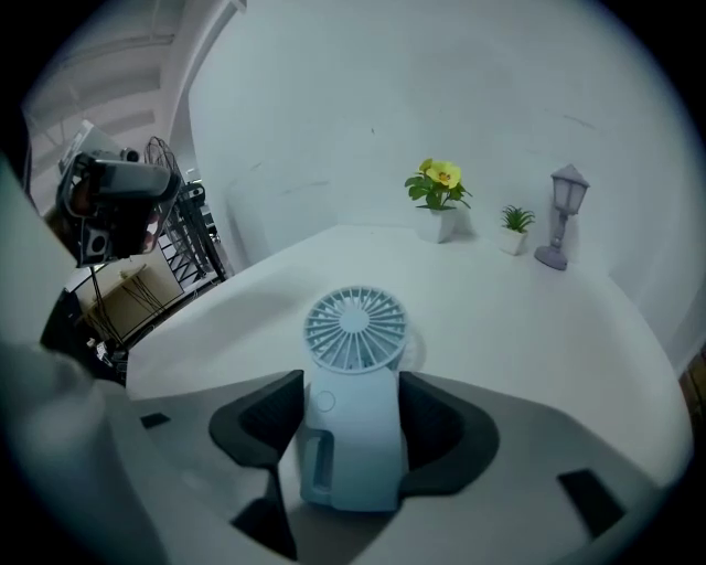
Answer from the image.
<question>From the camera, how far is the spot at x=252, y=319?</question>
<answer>~7.1 in</answer>
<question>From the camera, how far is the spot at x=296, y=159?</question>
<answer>~18.6 in</answer>
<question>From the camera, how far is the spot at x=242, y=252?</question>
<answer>~43.1 in</answer>
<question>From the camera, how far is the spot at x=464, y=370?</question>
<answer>~4.1 in</answer>
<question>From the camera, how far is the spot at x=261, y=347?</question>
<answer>~5.7 in</answer>
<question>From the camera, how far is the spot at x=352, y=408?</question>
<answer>~2.8 in</answer>
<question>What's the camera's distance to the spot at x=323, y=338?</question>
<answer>~3.9 in</answer>
